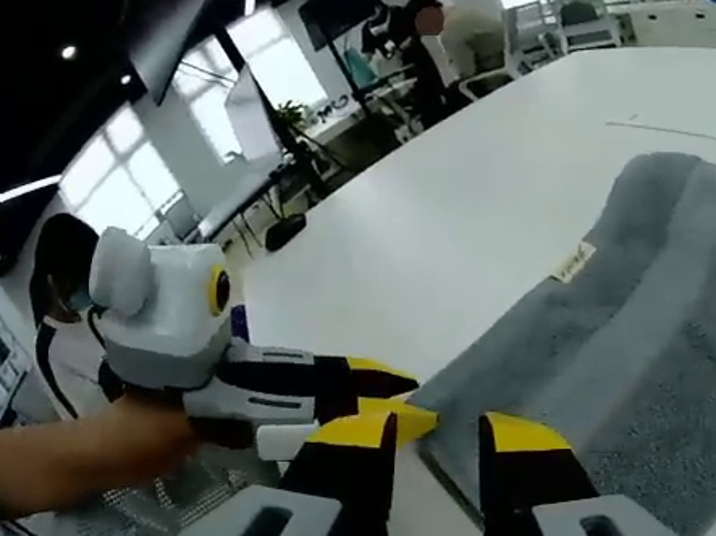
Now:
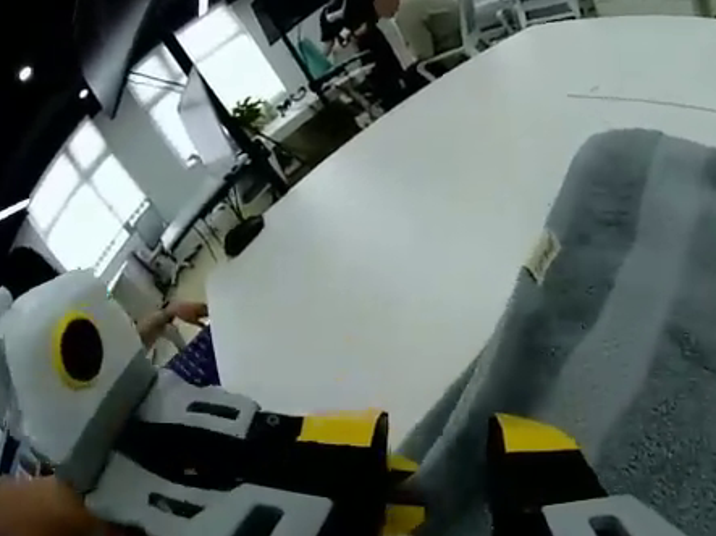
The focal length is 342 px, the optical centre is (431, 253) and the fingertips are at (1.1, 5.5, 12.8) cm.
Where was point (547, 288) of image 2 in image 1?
[570, 295]
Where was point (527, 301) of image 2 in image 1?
[550, 303]
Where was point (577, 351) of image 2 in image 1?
[592, 343]
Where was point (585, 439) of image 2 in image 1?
[587, 417]
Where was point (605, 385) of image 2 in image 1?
[614, 371]
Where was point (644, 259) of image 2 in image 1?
[667, 269]
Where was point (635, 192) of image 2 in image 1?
[669, 213]
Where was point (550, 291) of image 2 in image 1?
[573, 298]
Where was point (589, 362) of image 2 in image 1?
[600, 354]
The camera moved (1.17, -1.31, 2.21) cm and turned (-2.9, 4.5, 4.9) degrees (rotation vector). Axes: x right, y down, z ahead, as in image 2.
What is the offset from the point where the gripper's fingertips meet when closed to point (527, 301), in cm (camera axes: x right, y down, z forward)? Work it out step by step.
Same point in image 1: (550, 303)
Lens distortion: small
Without the rotation = (550, 303) rotated by (2.9, -4.5, -4.9) degrees = (523, 276)
Parallax in y = 276 - 301 = -25 px
Pixels from centre = 276 - 253 = 23 px
Depth = (focal length * move down - pixels from centre * move ahead) / parallax = (342 * (-1.31) - 23 * 2.21) / (-25) = (-448.02 - 50.83) / (-25) = -498.85 / (-25) = 20.0 cm
Right of the camera ~ 5.8 cm
Down from the camera ~ 2.9 cm
Offset = (right, down, depth) - fingertips = (5.8, 2.9, 20.0) - (1.1, 5.5, 12.8) = (4.7, -2.6, 7.2) cm
Would closing now pinch that exact spot? no
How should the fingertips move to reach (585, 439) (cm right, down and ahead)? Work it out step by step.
Same point in image 1: (587, 417)
Lens distortion: too large to triangulate
Depth by eye ~ 13.4 cm
Right of the camera ~ 7.4 cm
Down from the camera ~ 8.9 cm
Offset = (right, down, depth) - fingertips = (7.4, 8.9, 13.4) - (1.1, 5.5, 12.8) = (6.3, 3.4, 0.6) cm
Would closing now pinch that exact spot? no
